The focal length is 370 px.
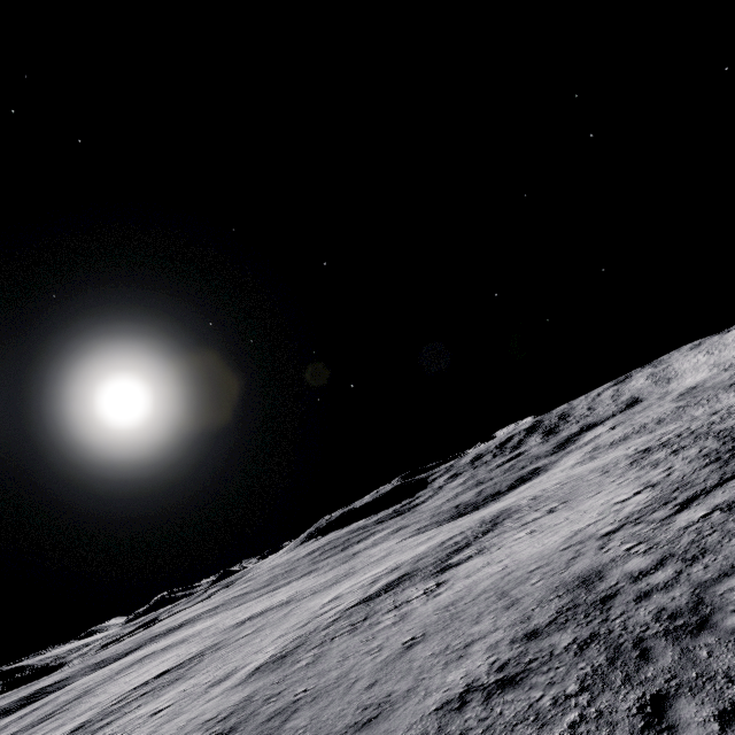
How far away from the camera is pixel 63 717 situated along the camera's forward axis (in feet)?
103

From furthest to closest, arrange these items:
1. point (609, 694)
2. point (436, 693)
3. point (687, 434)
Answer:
1. point (687, 434)
2. point (436, 693)
3. point (609, 694)

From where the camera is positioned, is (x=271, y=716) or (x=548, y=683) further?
(x=271, y=716)

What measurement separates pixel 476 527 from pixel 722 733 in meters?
26.2

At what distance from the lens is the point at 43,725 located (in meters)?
32.2

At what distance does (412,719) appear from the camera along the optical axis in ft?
29.0

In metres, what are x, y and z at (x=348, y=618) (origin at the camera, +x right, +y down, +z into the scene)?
(-1.05, 13.91, 20.38)

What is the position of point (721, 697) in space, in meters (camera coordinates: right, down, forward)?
(5.63, 5.25, 5.84)

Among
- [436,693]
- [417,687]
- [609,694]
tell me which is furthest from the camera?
[417,687]

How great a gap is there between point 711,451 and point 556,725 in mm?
19751

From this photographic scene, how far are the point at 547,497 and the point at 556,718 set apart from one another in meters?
24.5

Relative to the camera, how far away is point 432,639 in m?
12.6

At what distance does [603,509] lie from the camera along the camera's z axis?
18188 mm

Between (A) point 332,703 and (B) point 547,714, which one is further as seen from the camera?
(A) point 332,703

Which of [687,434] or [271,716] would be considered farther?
[687,434]

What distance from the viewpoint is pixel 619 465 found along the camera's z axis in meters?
28.4

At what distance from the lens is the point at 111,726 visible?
21469 millimetres

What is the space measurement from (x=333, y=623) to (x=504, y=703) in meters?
15.7

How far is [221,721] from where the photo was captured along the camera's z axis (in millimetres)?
14219

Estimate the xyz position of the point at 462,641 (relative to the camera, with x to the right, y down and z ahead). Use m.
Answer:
(2.95, 8.54, 11.45)

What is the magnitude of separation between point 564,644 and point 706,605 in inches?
124

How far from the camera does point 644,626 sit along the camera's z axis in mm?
8211

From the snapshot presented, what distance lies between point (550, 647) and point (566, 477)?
33204 mm
